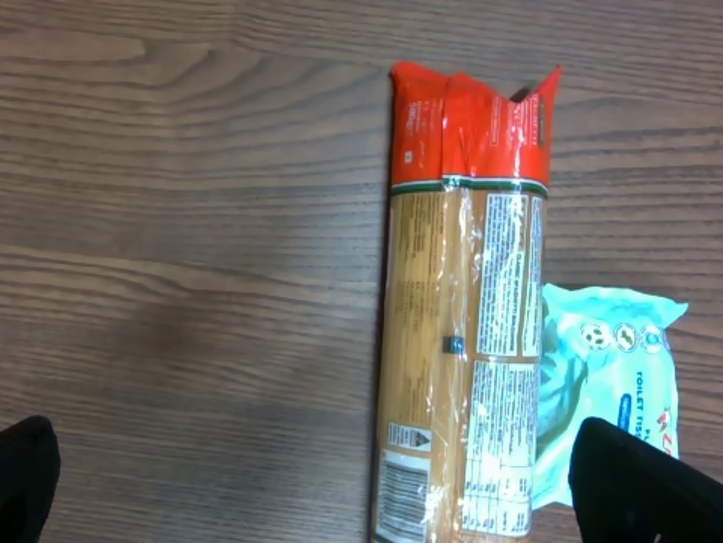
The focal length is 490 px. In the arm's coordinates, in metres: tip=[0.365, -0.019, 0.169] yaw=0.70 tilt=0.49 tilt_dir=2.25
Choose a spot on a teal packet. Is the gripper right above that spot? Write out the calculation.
Teal packet: at (607, 355)
Spot straight below the gripper: (302, 343)
Gap right in the picture ≈ 0.151 m
Gap up in the picture ≈ -0.002 m
Picture right, in the arm's axes = (cos(yaw), sin(yaw)) = (cos(0.70), sin(0.70)) = (0.765, 0.644)
Picture up, in the arm's axes = (-sin(yaw), cos(yaw)) = (-0.644, 0.765)
Move = gap right × picture right + gap up × picture up = 0.151 × (0.765, 0.644) + (-0.002) × (-0.644, 0.765) = (0.117, 0.096) m
Target = tip + move = (0.365, -0.019) + (0.117, 0.096) = (0.482, 0.077) m
Length of the move = √(0.117² + 0.096²) = 0.151 m
Lined up (within 0.02 m)? 0.151 ≥ 0.02, so no
